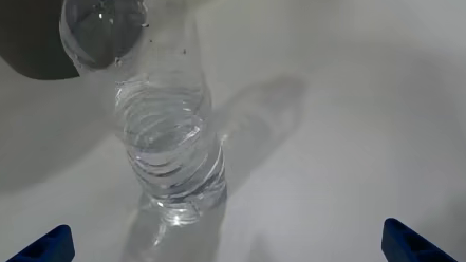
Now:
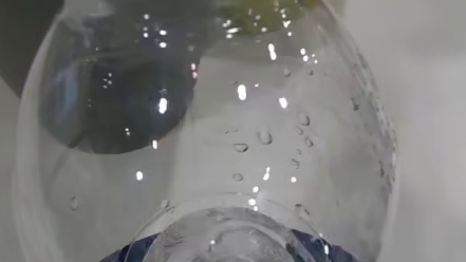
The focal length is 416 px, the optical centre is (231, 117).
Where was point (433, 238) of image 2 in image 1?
[395, 69]
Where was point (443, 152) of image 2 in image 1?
[392, 4]
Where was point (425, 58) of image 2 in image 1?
out of view
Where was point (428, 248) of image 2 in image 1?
[392, 78]
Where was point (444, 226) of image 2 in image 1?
[404, 59]
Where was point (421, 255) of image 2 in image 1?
[385, 85]
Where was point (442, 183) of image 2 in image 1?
[395, 27]
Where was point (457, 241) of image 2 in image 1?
[419, 67]
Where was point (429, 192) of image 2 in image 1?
[384, 37]
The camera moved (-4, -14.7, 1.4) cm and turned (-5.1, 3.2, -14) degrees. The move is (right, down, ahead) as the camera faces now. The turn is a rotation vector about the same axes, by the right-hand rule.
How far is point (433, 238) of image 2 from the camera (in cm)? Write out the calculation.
Same point in image 1: (395, 69)
Lens distortion: small
Without the rotation = (395, 69) rotated by (5.1, -3.2, 14) degrees = (381, 71)
Parallax in y = 71 − 238 = -167 px
Pixels from centre = 71 − 117 = -46 px
Depth = (focal length × move down − pixels from centre × move ahead) / parallax = (416 × (-14.7) − (-46) × 1.4) / (-167) = (-6115.2 − (-64.4)) / (-167) = -6050.8 / (-167) = 36.2 cm
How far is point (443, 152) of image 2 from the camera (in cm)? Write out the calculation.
Same point in image 1: (392, 4)
Lens distortion: small
Without the rotation = (392, 4) rotated by (5.1, -3.2, 14) degrees = (396, 7)
Parallax in y = 7 − 152 = -145 px
Pixels from centre = 7 − 117 = -110 px
Depth = (focal length × move down − pixels from centre × move ahead) / parallax = (416 × (-14.7) − (-110) × 1.4) / (-145) = (-6115.2 − (-154)) / (-145) = -5961.2 / (-145) = 41.1 cm
